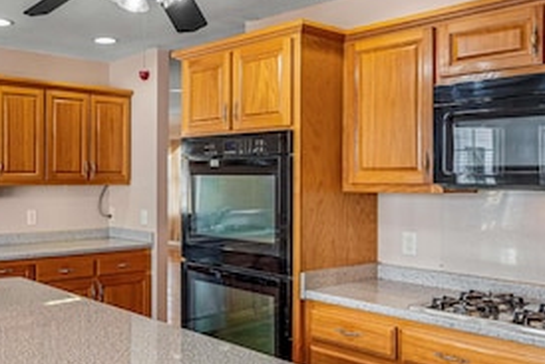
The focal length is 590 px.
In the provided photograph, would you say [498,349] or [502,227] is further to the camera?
[502,227]

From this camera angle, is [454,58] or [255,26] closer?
[454,58]

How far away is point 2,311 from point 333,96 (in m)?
1.83

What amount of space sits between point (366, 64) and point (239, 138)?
2.24 ft

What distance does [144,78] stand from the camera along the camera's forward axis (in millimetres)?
4510

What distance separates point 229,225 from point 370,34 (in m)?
1.15

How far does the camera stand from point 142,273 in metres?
4.35

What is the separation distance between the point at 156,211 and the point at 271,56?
1.99 m

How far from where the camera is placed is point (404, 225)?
321 centimetres

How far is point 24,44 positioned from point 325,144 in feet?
7.99

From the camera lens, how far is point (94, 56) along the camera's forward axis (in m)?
4.56

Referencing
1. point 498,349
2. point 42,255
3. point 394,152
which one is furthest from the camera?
point 42,255

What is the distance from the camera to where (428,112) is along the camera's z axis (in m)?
2.77

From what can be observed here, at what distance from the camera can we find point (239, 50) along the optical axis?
3.07 metres

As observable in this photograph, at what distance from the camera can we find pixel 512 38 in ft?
8.44

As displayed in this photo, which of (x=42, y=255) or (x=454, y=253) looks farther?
(x=42, y=255)

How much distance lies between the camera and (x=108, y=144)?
14.5 ft

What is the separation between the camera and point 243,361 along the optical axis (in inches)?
64.3

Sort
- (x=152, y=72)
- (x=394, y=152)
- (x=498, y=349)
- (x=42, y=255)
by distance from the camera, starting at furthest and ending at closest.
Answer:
(x=152, y=72), (x=42, y=255), (x=394, y=152), (x=498, y=349)

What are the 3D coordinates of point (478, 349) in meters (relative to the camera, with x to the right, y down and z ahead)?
(0.69, 0.59, 2.34)

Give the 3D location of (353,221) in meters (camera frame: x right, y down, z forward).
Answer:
(0.37, 0.20, 3.16)

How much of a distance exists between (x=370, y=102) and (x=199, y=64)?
947 mm

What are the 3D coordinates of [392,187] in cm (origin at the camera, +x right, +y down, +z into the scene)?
(51, 2, 289)
